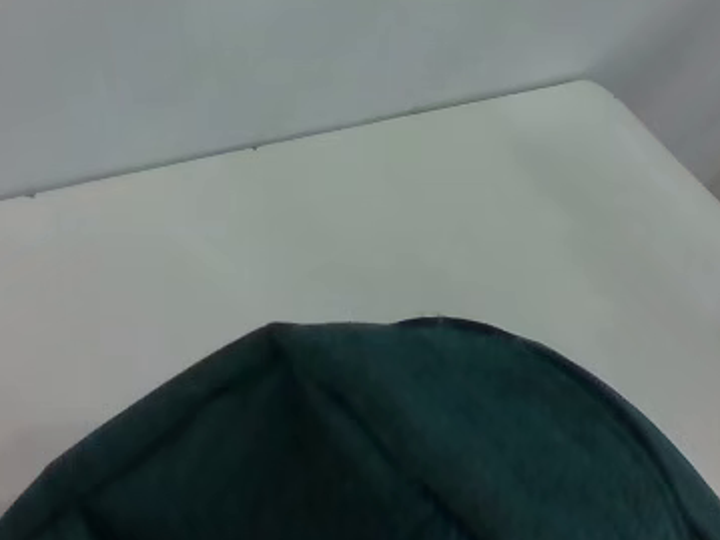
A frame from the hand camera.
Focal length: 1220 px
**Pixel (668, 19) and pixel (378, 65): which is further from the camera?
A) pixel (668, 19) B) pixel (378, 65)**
A

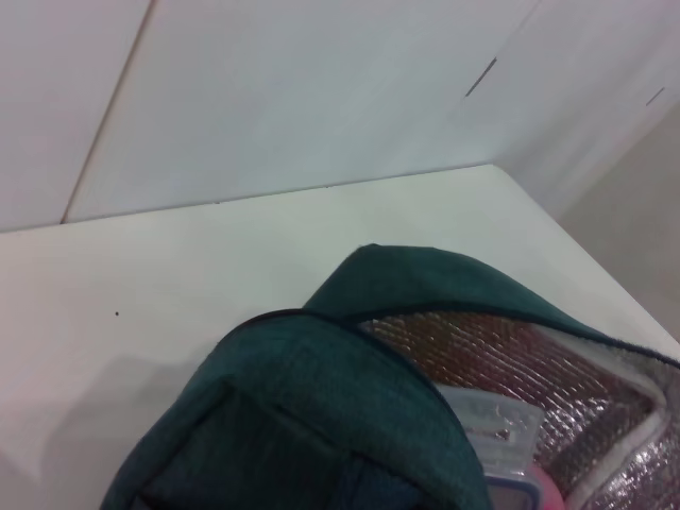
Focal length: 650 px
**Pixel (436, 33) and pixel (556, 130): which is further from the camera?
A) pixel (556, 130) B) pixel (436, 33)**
A

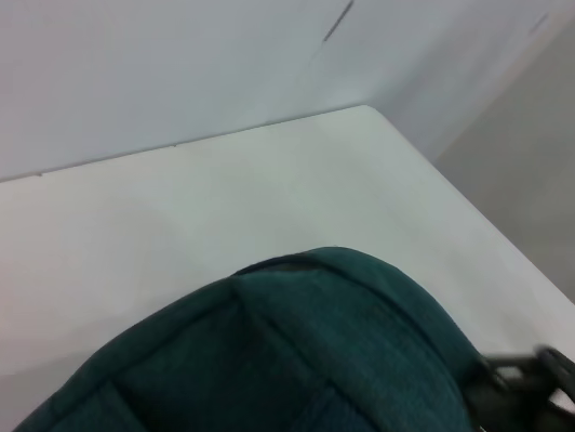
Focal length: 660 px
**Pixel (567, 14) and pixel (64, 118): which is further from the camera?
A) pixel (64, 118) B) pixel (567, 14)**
B

